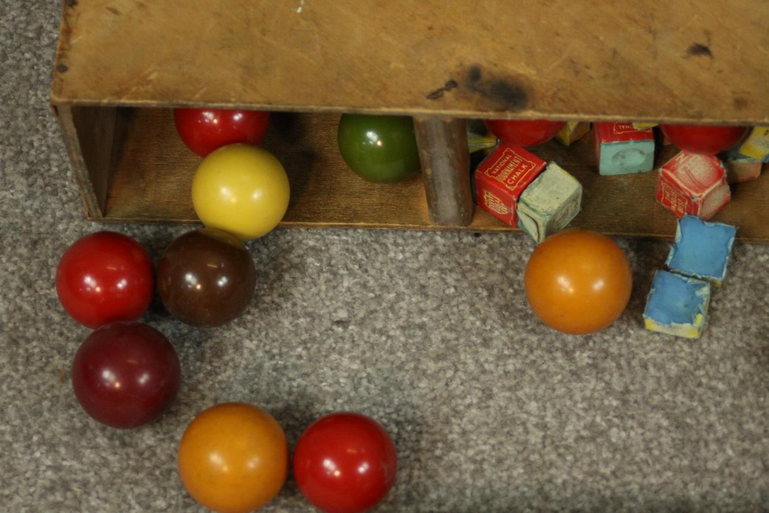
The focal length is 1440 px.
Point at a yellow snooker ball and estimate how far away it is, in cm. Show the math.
Position in the image: (241, 191)
Edges: (194, 177), (287, 204)
Size in pixels = sqrt((287 - 194)^2 + (204 - 177)^2) = 97 px
True size ≈ 4.6 cm
Distance = focal length * true size / size in pixels = 1440 * 4.6 / 97 = 68.3 cm
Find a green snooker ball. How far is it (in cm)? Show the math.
Position in the image: (378, 146)
Edges: (338, 130), (420, 164)
Size in pixels = sqrt((420 - 338)^2 + (164 - 130)^2) = 89 px
True size ≈ 4.1 cm
Distance = focal length * true size / size in pixels = 1440 * 4.1 / 89 = 66.3 cm
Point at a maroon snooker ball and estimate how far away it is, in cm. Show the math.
Position in the image: (125, 374)
Edges: (77, 397), (175, 351)
Size in pixels = sqrt((175 - 77)^2 + (397 - 351)^2) = 108 px
True size ≈ 4.8 cm
Distance = focal length * true size / size in pixels = 1440 * 4.8 / 108 = 64.0 cm
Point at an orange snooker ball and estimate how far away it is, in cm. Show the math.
Position in the image: (578, 281)
Edges: (524, 279), (632, 283)
Size in pixels = sqrt((632 - 524)^2 + (283 - 279)^2) = 108 px
True size ≈ 4.9 cm
Distance = focal length * true size / size in pixels = 1440 * 4.9 / 108 = 65.3 cm
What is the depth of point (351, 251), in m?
0.703
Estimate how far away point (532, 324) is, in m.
0.686
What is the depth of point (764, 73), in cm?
60.6
